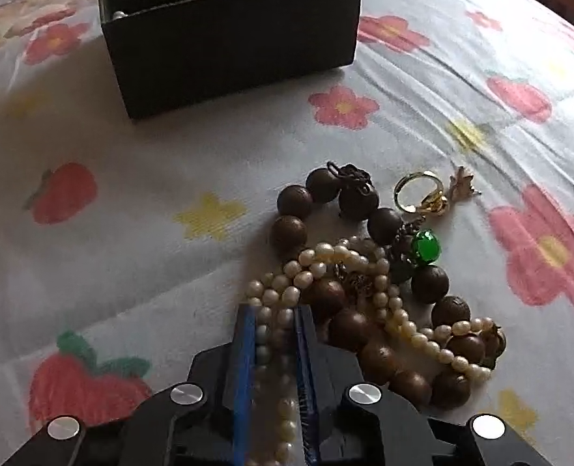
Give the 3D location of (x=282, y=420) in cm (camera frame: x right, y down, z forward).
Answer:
(-0.1, 5.8, 11.4)

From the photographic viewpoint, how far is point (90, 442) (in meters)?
0.063

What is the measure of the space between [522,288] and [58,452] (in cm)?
16.2

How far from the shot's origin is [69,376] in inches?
4.66

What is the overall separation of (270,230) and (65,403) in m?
0.097

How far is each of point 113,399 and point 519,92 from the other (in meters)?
0.274

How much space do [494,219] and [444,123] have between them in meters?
0.063

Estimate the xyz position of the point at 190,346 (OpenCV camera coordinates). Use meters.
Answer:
(-0.032, 0.038, 0.128)

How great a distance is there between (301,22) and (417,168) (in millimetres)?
91

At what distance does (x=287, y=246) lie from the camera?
0.468 feet

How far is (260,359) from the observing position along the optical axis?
0.403 ft

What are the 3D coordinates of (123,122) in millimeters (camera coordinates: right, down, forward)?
(-84, -56, 188)

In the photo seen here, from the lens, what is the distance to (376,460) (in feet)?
0.208

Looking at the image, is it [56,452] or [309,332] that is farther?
[309,332]

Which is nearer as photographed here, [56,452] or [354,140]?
[56,452]

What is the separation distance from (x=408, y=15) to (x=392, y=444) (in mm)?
298

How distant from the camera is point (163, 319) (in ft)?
0.436

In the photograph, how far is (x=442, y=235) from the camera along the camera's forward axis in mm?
156

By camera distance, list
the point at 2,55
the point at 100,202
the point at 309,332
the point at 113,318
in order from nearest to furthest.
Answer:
the point at 309,332
the point at 113,318
the point at 100,202
the point at 2,55

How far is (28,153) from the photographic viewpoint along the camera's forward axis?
17.7 centimetres

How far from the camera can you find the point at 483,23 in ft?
0.895

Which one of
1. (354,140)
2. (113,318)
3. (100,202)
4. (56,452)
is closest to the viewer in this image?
(56,452)

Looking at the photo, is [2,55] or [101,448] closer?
[101,448]
